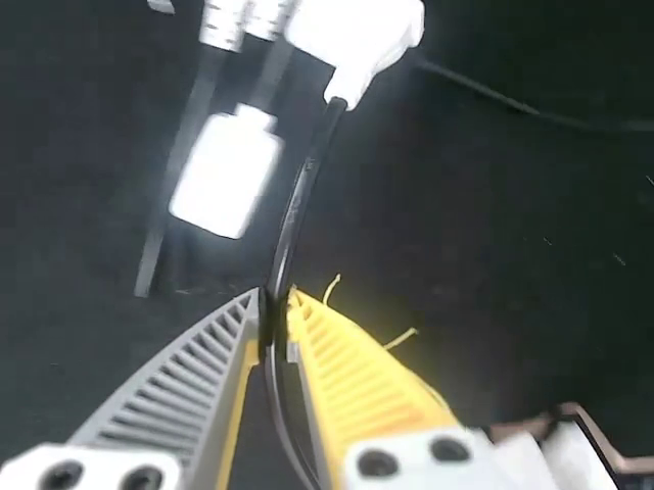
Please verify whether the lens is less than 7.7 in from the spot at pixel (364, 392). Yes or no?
Yes.
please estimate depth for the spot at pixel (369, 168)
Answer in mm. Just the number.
212
